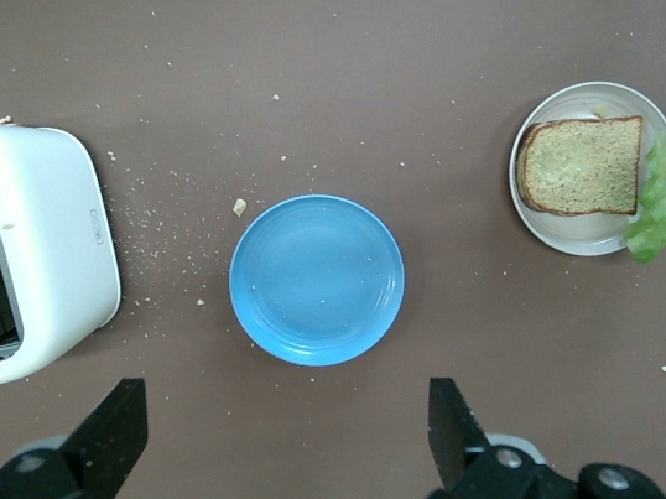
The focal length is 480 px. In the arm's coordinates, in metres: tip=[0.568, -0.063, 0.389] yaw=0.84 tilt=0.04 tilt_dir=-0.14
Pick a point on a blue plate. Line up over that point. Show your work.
Blue plate: at (317, 266)
Going straight down, the gripper lands at: (302, 220)
Gap right in the image ≈ 0.015 m
Gap up in the image ≈ -0.055 m
Image right, in the arm's axes = (cos(yaw), sin(yaw)) = (cos(0.84), sin(0.84)) = (0.667, 0.745)
Image up, in the arm's axes = (-sin(yaw), cos(yaw)) = (-0.745, 0.667)
Move = gap right × image right + gap up × image up = 0.015 × (0.667, 0.745) + (-0.055) × (-0.745, 0.667) = (0.051, -0.026) m
Goal = tip + move = (0.568, -0.063) + (0.051, -0.026) = (0.619, -0.089) m
Distance to move = √(0.051² + (-0.026)²) = 0.057 m
Lined up to begin with (within 0.02 m)? 0.057 ≥ 0.02, so no
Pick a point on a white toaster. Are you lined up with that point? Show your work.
White toaster: at (11, 195)
Going straight down, the gripper lands at: (302, 220)
Gap right in the image ≈ -0.233 m
Gap up in the image ≈ 0.049 m
Image right, in the arm's axes = (cos(yaw), sin(yaw)) = (cos(0.84), sin(0.84)) = (0.667, 0.745)
Image up, in the arm's axes = (-sin(yaw), cos(yaw)) = (-0.745, 0.667)
Move = gap right × image right + gap up × image up = -0.233 × (0.667, 0.745) + 0.049 × (-0.745, 0.667) = (-0.192, -0.141) m
Goal = tip + move = (0.568, -0.063) + (-0.192, -0.141) = (0.376, -0.204) m
Distance to move = √((-0.192)² + (-0.141)²) = 0.238 m
Lined up (within 0.02 m)? 0.238 ≥ 0.02, so no
